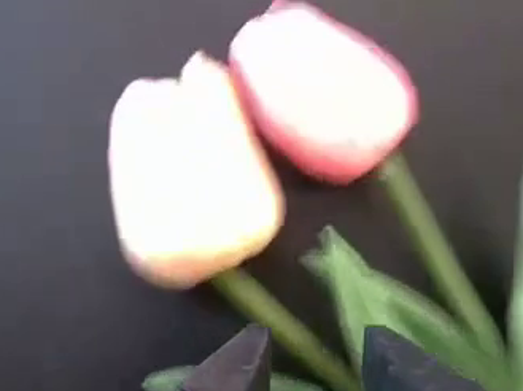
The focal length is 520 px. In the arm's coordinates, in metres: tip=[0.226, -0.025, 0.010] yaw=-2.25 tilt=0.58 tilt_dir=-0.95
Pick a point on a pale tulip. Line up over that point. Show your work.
Pale tulip: at (193, 180)
Spot straight below the gripper: (301, 355)
Offset right in the image ~ -0.028 m
Offset up in the image ~ 0.038 m
Image right, in the arm's axes = (cos(yaw), sin(yaw)) = (cos(-2.25), sin(-2.25)) = (-0.628, -0.778)
Image up, in the arm's axes = (-sin(yaw), cos(yaw)) = (0.778, -0.628)
Move = offset right * image right + offset up * image up = -0.028 * (-0.628, -0.778) + 0.038 * (0.778, -0.628) = (0.047, -0.002) m
New position = tip + move = (0.226, -0.025) + (0.047, -0.002) = (0.273, -0.027) m
Length of the move = sqrt(0.047**2 + (-0.002)**2) = 0.047 m
Lined up already (within 0.02 m)? 0.047 >= 0.02, so no
